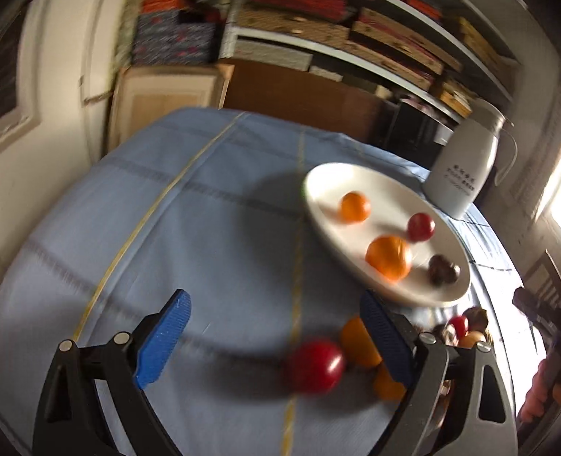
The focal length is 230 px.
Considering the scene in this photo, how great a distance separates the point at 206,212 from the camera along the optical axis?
223 millimetres

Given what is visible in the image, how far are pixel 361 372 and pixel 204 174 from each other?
0.905 ft

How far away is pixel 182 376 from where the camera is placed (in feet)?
0.359

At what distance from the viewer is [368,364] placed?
12.6cm

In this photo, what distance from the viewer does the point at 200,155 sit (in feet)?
1.006

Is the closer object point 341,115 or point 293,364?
point 293,364

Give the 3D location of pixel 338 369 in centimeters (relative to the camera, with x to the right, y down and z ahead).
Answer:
(3.5, 8.4, 11.2)

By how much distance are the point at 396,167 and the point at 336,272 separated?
455 millimetres

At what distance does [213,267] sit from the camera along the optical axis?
0.179 m

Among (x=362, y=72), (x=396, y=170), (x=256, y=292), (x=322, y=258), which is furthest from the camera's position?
(x=362, y=72)

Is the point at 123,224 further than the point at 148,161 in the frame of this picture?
No

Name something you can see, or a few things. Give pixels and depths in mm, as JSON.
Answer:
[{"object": "red fruit", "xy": [315, 365], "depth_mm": 110}, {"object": "oranges", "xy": [358, 342], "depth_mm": 132}]

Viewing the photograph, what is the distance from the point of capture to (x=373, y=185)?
34.1 cm

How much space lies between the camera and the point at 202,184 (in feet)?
0.840

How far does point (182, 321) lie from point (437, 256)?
0.253m

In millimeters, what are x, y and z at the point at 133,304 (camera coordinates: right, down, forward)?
(-108, 56, 132)

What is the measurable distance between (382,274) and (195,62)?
130.0 centimetres

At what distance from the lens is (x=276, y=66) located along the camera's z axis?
0.891 meters
